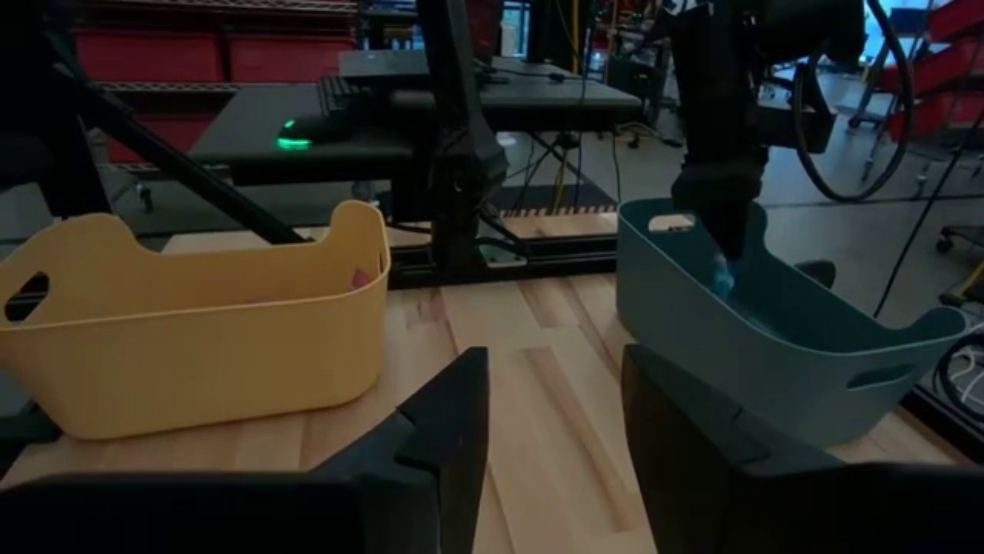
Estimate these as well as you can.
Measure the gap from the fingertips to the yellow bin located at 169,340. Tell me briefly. About 0.318 m from the yellow bin located at 169,340.
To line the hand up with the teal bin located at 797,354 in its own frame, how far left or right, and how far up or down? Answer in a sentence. The in-plane displacement from the gripper axis to the teal bin located at 797,354 amounts to 0.187 m to the right and 0.106 m down.
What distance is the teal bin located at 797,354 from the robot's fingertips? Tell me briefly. Estimated at 0.291 m.
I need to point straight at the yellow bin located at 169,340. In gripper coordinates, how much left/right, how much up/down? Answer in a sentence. To center the yellow bin located at 169,340 on the tool axis, the gripper moves 0.228 m to the left and 0.099 m down.
